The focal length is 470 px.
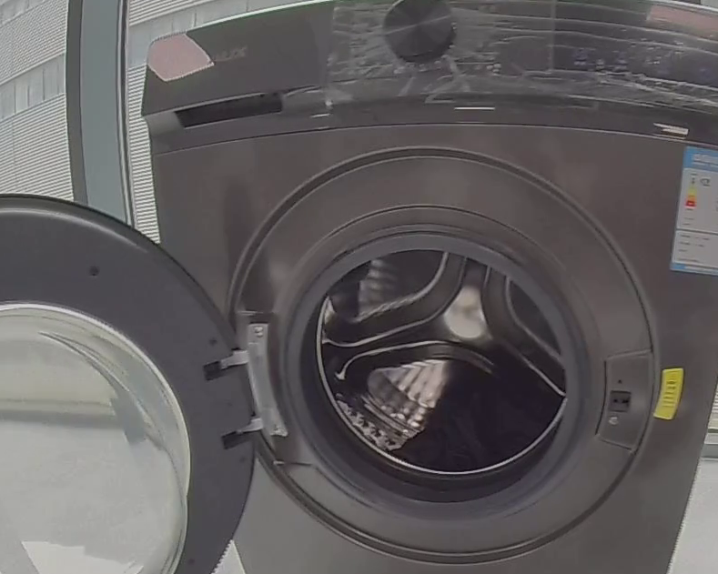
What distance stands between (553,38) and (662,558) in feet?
1.819

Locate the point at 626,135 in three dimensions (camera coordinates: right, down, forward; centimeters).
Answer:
(20.9, -13.8, 35.7)

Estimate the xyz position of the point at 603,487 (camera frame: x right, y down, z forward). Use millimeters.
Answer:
(252, 205, 419)

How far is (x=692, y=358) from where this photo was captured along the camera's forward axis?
36.4 centimetres

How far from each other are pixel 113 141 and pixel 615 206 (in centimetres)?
143.7

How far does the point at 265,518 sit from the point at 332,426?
15.8 centimetres

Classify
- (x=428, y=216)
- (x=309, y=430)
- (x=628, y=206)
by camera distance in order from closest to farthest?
(x=628, y=206) < (x=428, y=216) < (x=309, y=430)

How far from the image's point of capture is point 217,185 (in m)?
0.496

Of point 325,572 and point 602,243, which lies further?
point 325,572

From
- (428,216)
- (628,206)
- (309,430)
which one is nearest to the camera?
(628,206)

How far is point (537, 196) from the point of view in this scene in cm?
39.7

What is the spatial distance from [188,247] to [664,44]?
1.588ft

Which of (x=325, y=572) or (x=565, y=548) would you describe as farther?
(x=325, y=572)

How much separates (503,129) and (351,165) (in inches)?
5.38

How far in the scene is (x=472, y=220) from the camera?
0.426 metres

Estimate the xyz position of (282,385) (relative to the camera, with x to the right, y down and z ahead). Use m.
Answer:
(-0.085, 0.104, 0.524)

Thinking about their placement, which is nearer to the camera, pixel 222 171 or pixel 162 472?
pixel 162 472

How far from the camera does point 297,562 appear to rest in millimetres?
575

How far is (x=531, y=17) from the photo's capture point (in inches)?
14.50

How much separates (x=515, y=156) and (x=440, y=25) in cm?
12.6

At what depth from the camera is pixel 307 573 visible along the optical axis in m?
0.575

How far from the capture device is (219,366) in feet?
1.597

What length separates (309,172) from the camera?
0.461 metres
